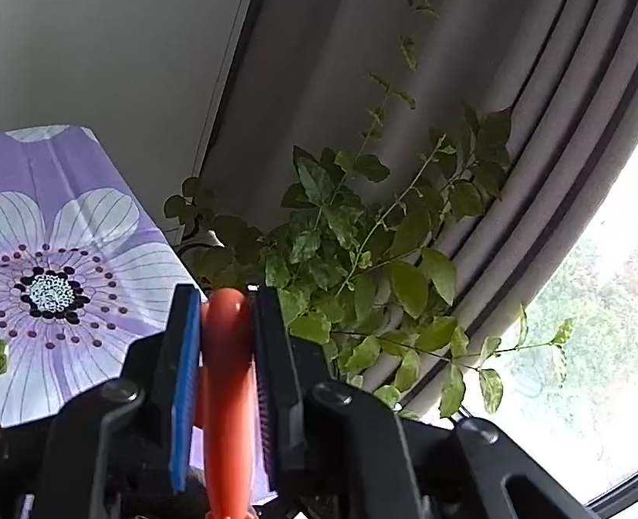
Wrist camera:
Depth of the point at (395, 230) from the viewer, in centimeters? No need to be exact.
64 centimeters

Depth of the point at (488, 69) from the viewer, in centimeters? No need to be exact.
59 centimeters

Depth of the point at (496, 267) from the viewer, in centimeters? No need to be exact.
66 centimeters

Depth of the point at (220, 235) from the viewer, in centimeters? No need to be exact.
69 centimeters

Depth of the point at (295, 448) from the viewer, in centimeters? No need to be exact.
8 centimeters

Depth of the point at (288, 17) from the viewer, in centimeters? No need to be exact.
76 centimeters

